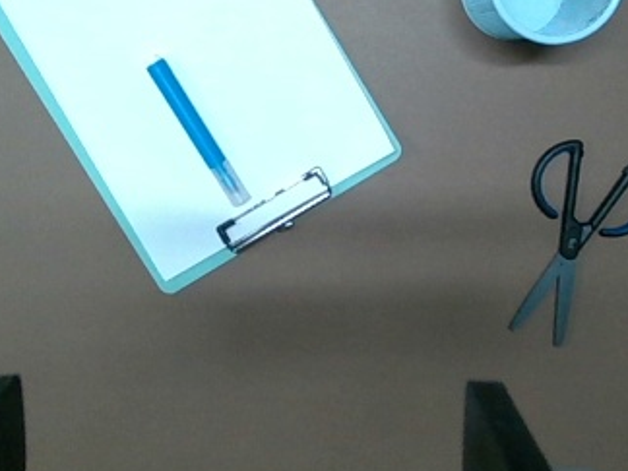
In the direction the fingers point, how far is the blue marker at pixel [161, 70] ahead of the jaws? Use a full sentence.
Only counting the approach direction, the blue marker at pixel [161, 70] is forward of the fingertip plane by 420 millimetres.

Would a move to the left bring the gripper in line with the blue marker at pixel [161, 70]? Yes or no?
Yes.

